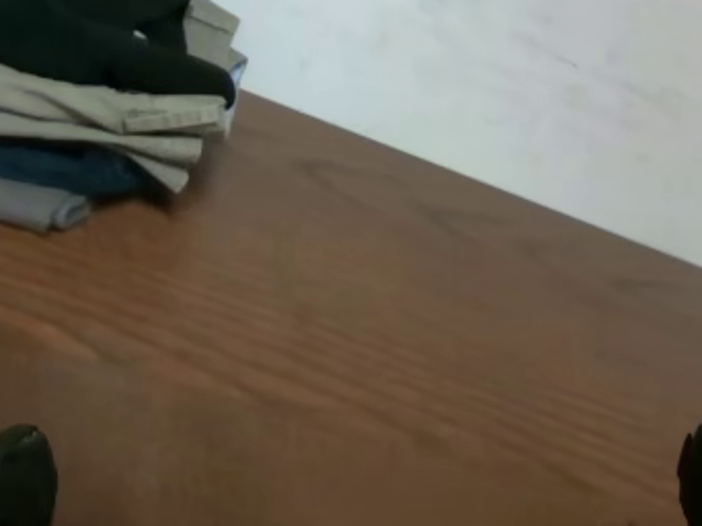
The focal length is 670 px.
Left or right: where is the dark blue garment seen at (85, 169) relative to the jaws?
Left

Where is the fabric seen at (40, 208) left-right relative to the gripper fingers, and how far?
Left by 16.8 cm

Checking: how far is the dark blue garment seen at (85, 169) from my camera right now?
34.7 cm

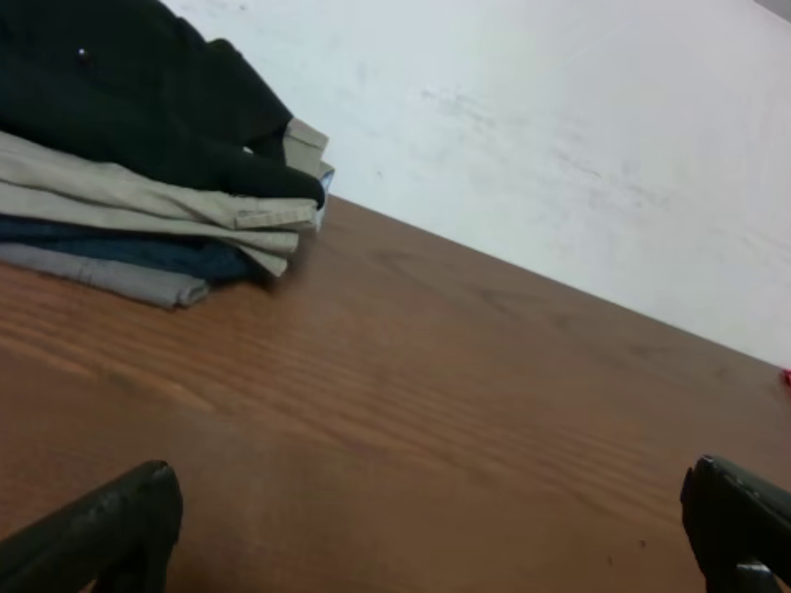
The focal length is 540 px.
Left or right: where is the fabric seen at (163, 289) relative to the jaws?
Left

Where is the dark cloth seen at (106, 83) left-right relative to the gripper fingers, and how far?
Left by 20.6 cm

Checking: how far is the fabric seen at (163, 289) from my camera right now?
33.6 cm

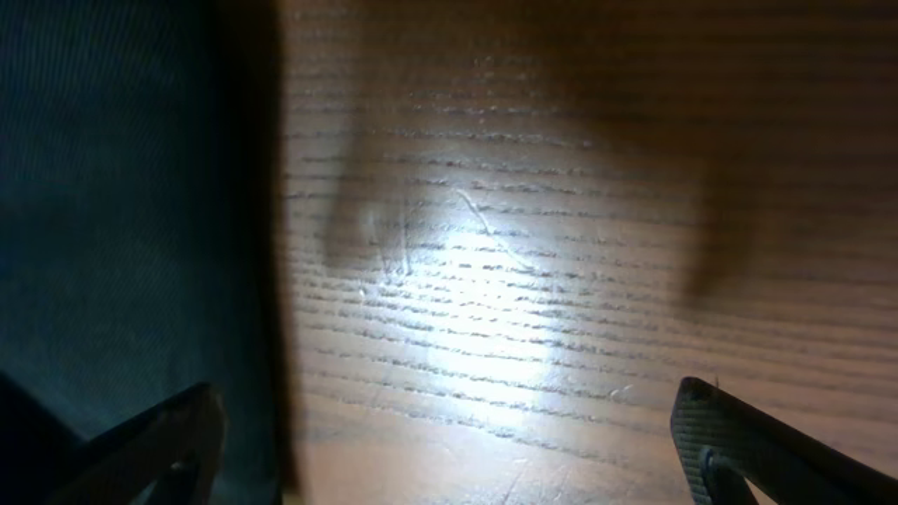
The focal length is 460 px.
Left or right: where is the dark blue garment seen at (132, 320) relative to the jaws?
Left

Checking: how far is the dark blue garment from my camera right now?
13.2 cm

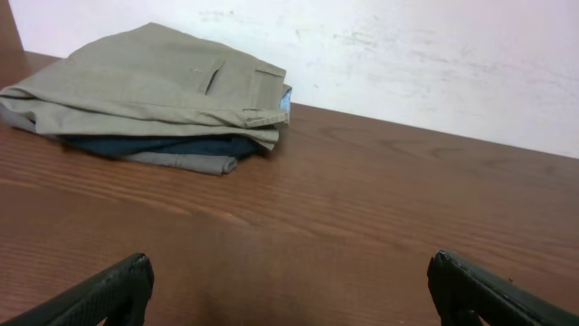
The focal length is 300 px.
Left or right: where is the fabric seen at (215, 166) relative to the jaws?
Left

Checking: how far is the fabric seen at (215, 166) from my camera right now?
36.5 cm

